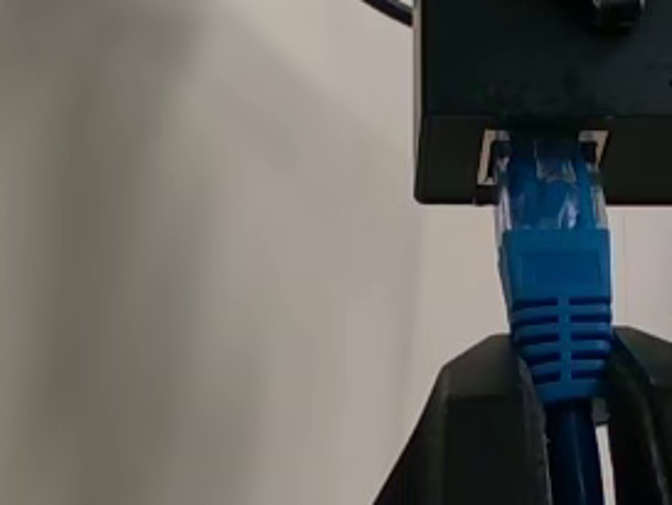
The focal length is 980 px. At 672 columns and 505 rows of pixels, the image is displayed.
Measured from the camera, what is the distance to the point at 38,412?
0.176m

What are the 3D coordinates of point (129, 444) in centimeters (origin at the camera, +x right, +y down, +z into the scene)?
(-3.8, 3.6, 18.7)

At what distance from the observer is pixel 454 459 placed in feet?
0.232

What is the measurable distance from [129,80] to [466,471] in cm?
18.2

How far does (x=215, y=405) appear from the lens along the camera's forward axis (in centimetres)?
20.8

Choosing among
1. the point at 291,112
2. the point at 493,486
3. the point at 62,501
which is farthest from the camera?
the point at 291,112

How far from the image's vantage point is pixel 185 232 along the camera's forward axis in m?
0.226

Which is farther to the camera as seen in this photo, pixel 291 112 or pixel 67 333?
pixel 291 112

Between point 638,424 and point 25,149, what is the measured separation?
0.507 ft

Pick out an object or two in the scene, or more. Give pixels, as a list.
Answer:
- blue Ethernet cable (552,240)

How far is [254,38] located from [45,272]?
0.112 metres

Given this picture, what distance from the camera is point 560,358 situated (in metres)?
0.090

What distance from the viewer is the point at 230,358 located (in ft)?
0.715

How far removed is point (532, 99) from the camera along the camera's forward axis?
0.343 ft

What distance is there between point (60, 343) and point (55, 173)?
0.037 meters

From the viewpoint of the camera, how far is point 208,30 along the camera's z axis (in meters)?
0.262

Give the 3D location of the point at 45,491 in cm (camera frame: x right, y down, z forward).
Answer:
(-4.8, 4.0, 16.9)
